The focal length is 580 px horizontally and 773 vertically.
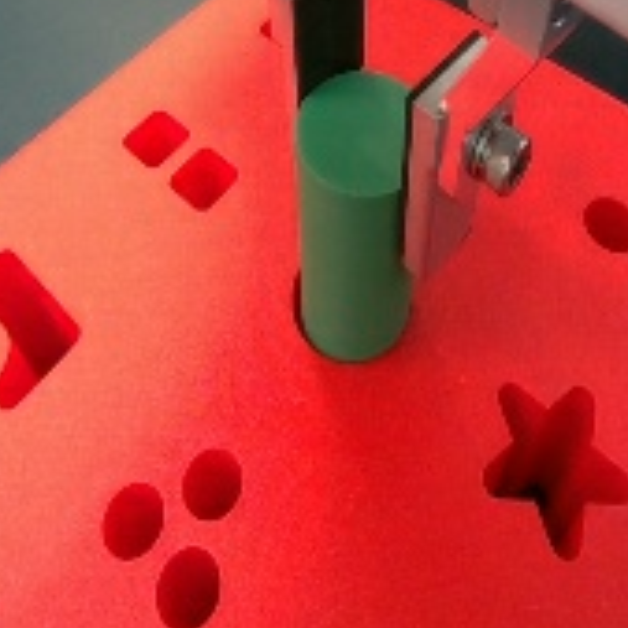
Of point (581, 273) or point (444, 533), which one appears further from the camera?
point (581, 273)

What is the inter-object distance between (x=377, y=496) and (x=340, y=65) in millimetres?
82

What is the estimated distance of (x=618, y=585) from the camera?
134 millimetres

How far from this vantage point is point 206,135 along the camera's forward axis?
0.209 metres

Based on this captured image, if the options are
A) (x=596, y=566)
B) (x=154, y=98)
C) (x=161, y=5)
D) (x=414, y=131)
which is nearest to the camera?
(x=414, y=131)

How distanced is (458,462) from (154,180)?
122mm

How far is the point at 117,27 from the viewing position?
1.061 ft

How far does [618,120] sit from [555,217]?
48 mm

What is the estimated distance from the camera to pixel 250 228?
189 mm

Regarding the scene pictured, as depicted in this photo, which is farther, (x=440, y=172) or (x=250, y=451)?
(x=250, y=451)

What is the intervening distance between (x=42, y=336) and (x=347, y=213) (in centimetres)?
11.8

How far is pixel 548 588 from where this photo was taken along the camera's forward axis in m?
0.135

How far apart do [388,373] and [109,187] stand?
0.351 feet

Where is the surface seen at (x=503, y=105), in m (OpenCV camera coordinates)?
(0.036, -0.029, 0.107)

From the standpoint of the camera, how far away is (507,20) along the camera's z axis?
10.1cm

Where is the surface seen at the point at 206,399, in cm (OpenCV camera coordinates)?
(-2.9, 1.8, 16.2)

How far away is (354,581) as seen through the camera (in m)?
0.138

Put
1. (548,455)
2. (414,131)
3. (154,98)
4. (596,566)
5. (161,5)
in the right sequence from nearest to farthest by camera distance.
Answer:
(414,131) < (596,566) < (548,455) < (154,98) < (161,5)

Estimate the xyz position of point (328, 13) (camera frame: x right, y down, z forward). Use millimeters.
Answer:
(4, -52, 133)

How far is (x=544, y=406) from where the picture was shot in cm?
15.6

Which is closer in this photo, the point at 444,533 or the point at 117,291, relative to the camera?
the point at 444,533

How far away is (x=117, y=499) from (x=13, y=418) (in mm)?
36

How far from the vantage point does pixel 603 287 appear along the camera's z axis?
0.172 meters
